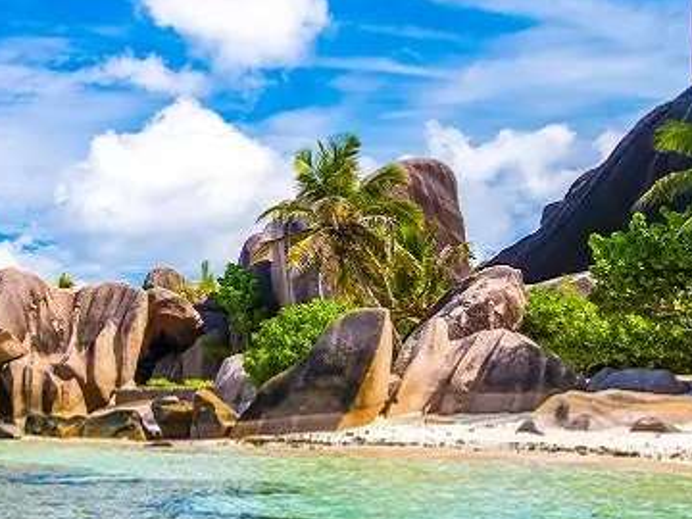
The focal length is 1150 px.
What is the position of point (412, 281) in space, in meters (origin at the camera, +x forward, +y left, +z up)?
(41.89, -2.35, -0.80)

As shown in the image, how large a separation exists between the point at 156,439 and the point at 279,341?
14.2 feet

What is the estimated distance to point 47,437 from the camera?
33059mm

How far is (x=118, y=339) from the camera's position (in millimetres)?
41128

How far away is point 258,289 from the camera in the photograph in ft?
154

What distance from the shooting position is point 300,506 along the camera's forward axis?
14382 millimetres

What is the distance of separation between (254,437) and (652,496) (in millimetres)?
13920

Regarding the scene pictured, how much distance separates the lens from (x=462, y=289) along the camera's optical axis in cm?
3681

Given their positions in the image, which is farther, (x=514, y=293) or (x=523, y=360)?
(x=514, y=293)

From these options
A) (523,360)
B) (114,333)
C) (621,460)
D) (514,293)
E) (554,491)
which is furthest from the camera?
(114,333)

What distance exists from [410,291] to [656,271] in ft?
46.2

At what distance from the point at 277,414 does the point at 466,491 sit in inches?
490

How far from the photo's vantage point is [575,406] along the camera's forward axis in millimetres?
23940

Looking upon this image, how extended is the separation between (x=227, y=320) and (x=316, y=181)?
1085 cm

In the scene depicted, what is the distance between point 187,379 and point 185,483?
27.7 meters

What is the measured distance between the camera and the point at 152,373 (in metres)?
46.3

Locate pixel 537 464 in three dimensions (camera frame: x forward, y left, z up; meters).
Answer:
(19.48, -3.13, -3.39)

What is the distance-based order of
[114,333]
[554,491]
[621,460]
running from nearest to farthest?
1. [554,491]
2. [621,460]
3. [114,333]

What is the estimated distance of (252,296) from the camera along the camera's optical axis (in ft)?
151

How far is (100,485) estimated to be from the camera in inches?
694

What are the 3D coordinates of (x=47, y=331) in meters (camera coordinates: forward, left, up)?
(40.35, 10.68, -2.59)

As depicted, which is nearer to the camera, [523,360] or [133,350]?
[523,360]

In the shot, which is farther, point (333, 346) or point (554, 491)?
point (333, 346)
